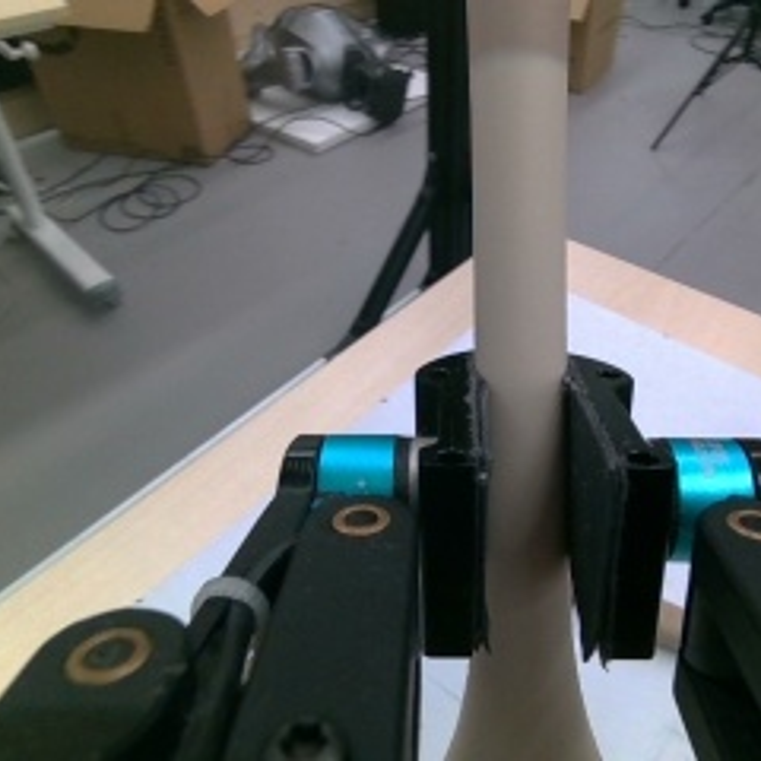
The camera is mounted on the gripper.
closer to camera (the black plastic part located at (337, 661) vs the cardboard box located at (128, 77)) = The black plastic part
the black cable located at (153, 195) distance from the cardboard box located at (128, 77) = 13.1 inches
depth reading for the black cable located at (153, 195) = 76.4 inches
